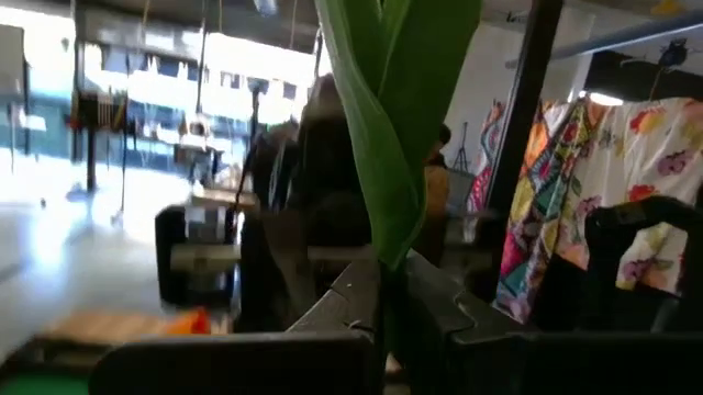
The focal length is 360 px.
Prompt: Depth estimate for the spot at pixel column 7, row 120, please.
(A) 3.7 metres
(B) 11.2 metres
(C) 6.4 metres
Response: (A)

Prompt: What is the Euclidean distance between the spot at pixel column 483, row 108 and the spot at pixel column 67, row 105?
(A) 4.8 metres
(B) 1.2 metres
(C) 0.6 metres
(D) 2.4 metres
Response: (A)

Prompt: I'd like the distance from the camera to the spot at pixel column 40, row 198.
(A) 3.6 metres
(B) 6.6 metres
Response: (A)

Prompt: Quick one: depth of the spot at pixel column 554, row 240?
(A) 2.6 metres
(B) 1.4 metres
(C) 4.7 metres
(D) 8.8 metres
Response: (A)

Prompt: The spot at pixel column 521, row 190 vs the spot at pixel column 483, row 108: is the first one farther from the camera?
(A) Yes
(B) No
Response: (B)

